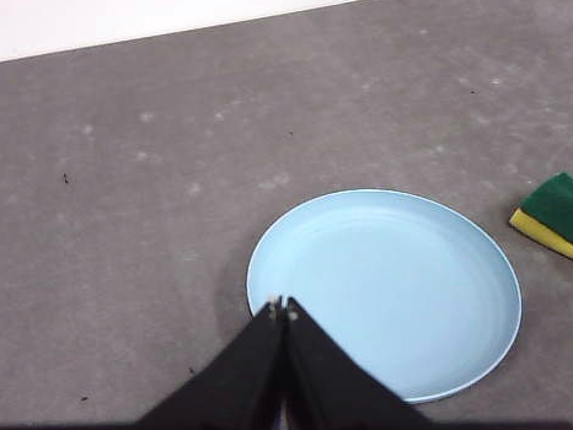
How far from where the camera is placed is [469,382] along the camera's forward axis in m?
0.359

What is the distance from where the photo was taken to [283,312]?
0.397 ft

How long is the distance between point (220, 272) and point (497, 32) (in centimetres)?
53.9

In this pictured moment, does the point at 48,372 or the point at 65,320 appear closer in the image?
the point at 48,372

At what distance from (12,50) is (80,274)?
41.1 centimetres

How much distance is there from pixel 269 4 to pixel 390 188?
1.313 ft

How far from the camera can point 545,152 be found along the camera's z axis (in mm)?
570

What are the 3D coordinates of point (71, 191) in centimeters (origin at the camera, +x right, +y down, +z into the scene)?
(-20.7, -2.3, 53.9)

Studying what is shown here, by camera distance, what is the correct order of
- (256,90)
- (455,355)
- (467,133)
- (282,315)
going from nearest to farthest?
(282,315) < (455,355) < (467,133) < (256,90)

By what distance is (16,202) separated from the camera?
0.530m

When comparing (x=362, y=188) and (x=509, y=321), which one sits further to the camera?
(x=362, y=188)

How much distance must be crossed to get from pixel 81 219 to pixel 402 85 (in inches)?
15.56

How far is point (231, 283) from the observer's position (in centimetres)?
45.4

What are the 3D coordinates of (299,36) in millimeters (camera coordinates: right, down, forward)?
(18, -247, 765)

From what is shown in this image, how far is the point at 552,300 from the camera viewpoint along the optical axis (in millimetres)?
434

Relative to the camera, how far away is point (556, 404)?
1.226ft

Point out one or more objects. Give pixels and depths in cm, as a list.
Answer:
- plate (385, 290): 43.9 cm

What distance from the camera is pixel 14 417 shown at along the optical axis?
374mm
